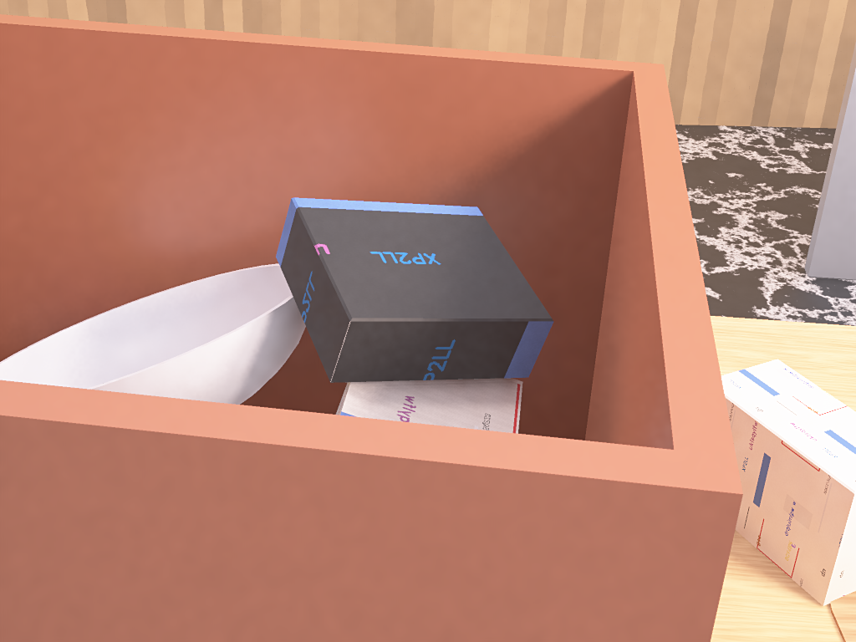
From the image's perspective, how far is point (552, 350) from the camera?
0.558 meters

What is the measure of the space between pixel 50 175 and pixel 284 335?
18.0cm

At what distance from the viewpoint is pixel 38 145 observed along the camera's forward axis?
0.538 m

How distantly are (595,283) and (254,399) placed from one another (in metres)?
0.186

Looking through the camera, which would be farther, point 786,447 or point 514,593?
point 786,447

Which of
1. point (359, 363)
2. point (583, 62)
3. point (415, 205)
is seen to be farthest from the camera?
point (583, 62)

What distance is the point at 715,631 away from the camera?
1.671 feet

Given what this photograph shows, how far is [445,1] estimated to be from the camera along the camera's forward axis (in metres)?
2.877

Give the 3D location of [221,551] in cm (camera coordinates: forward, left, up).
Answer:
(26.3, 4.7, -5.3)

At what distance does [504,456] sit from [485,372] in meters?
0.186

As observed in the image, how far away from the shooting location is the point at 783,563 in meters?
0.542

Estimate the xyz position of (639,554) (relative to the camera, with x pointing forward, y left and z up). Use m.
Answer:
(0.249, -0.046, -0.050)

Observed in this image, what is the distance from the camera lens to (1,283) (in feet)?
1.897

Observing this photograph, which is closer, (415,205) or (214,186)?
(415,205)

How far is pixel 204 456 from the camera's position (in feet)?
0.821

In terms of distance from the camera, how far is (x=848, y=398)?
67.9 cm

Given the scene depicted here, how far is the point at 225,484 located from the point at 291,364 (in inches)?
12.94
